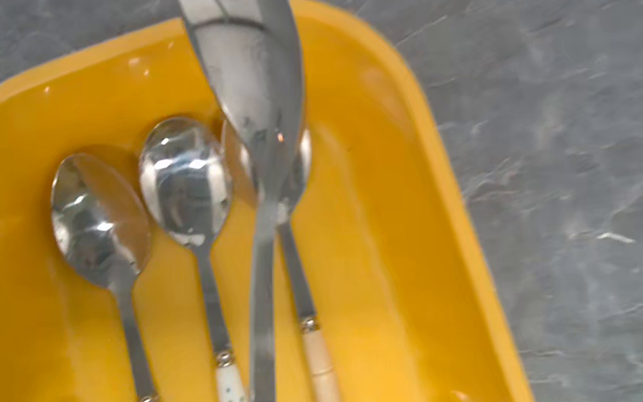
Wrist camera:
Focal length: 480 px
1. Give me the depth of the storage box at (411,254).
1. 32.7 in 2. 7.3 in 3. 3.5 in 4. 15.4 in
2
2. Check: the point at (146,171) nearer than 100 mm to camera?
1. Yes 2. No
2
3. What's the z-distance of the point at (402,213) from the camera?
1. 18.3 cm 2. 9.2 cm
1
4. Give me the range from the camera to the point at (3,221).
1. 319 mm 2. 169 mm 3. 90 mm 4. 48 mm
2
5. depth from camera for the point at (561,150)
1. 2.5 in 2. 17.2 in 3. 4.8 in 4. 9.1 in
4
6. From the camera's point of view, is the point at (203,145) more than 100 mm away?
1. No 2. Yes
2
